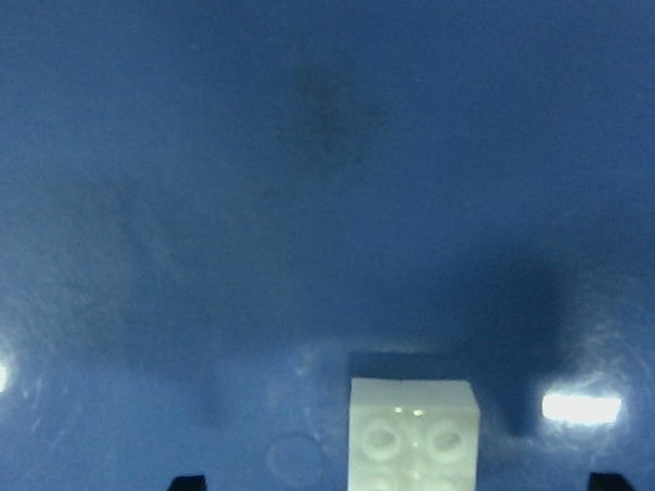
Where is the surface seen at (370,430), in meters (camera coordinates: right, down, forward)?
(0.012, 0.052, 0.172)

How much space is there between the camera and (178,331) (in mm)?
202

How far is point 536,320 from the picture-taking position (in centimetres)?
19.2

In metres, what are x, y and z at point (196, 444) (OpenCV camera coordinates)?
(-0.045, 0.068, 0.212)

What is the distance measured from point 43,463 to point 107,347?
51 millimetres

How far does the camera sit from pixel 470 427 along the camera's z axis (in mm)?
169

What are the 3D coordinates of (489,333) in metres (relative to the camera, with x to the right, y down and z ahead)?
(0.051, 0.028, 0.194)

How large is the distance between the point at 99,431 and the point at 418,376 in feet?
0.356

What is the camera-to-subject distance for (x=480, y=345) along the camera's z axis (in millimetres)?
195

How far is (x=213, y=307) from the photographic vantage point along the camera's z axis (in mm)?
201

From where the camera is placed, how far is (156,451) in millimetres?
212

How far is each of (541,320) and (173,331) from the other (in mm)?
118

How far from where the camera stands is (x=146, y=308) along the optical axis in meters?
0.200

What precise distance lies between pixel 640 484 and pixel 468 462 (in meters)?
0.078

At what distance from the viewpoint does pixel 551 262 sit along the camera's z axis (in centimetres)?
19.0

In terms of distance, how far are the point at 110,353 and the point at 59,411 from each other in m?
0.028

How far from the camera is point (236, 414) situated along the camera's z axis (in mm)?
208

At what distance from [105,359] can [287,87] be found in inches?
4.15
